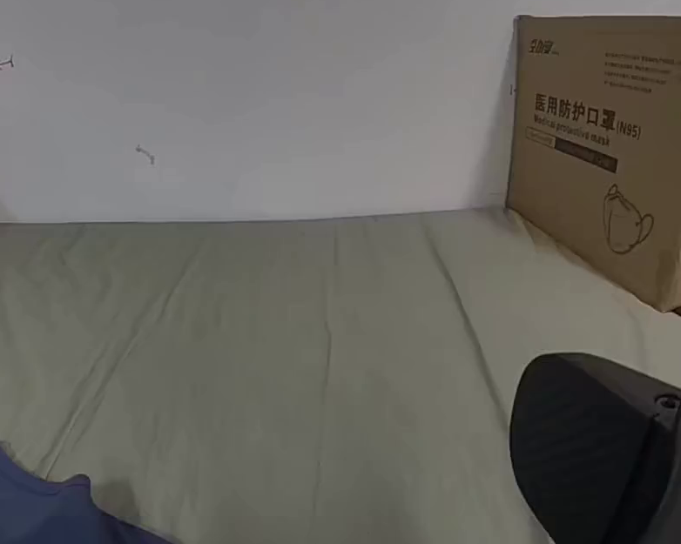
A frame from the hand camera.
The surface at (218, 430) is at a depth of 22 in.
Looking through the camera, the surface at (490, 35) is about 44 in away.
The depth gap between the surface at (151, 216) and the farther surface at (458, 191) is 7 in.
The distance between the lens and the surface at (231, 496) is 18 in.
